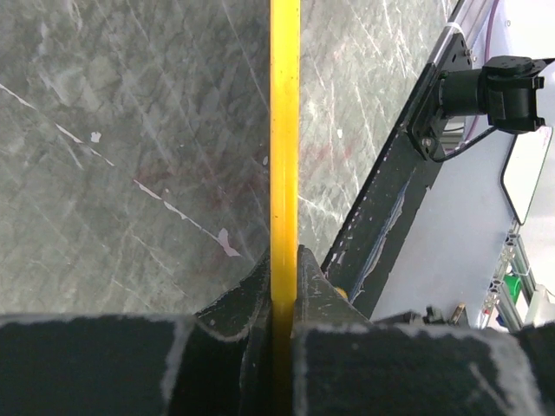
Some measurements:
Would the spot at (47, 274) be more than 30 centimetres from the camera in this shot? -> Nope.
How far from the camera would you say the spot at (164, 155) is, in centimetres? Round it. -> About 29 centimetres from the camera.
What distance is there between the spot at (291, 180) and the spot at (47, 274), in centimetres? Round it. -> My estimate is 22 centimetres.
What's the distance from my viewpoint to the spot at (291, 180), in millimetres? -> Looks like 92 millimetres.
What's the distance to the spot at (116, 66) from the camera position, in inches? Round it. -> I'd say 10 inches.
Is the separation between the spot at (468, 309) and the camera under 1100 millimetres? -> Yep.
